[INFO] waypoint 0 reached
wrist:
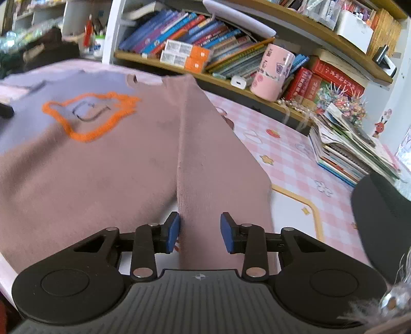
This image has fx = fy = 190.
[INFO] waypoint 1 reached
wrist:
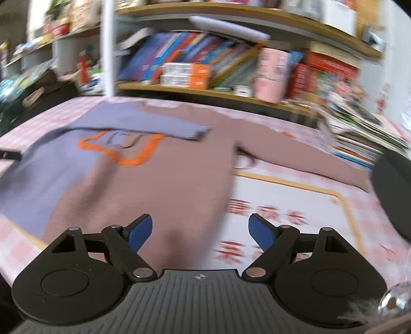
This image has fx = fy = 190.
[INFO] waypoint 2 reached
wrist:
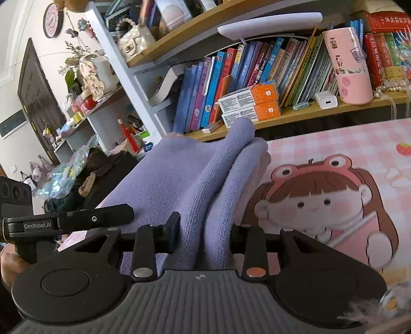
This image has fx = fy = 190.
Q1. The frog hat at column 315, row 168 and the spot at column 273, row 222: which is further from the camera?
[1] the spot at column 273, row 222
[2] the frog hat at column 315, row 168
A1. 2

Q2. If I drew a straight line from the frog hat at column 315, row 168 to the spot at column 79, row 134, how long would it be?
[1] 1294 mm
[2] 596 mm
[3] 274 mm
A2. 1

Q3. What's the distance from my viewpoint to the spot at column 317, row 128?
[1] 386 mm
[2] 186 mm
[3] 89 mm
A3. 1

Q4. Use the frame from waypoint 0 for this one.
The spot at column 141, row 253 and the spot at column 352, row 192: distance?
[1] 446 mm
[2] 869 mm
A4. 1

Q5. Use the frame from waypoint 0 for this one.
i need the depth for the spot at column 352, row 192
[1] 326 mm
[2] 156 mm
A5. 1

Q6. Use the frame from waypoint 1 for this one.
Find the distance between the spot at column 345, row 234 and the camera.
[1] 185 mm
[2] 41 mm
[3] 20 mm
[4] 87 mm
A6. 1

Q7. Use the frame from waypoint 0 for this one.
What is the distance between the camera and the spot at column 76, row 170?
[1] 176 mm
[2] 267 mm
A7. 1

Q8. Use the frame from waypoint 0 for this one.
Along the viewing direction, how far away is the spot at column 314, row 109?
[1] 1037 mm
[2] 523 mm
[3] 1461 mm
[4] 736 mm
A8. 2

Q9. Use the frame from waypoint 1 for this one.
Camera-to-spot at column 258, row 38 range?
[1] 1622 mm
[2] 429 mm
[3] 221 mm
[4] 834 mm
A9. 2

